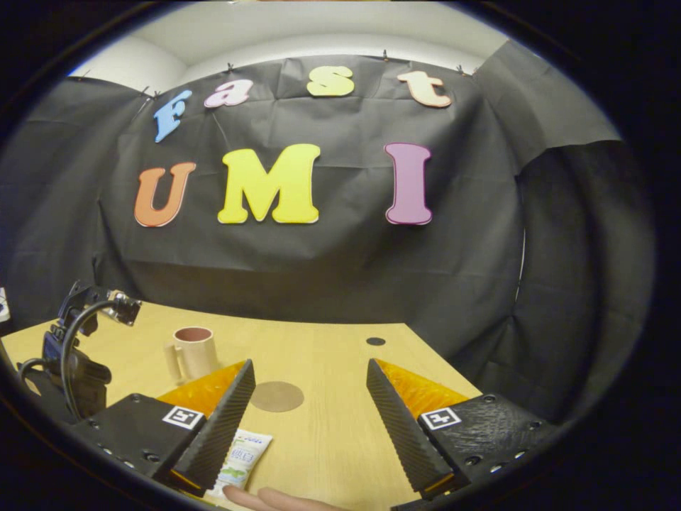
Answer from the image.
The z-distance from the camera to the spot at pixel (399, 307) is 0.72 m.
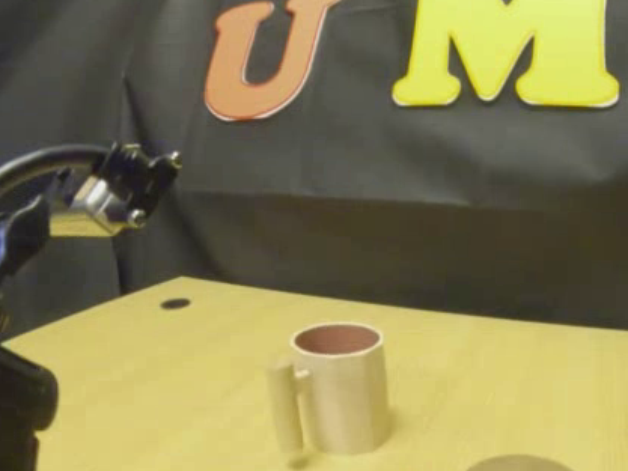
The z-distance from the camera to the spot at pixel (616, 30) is 0.55 m.
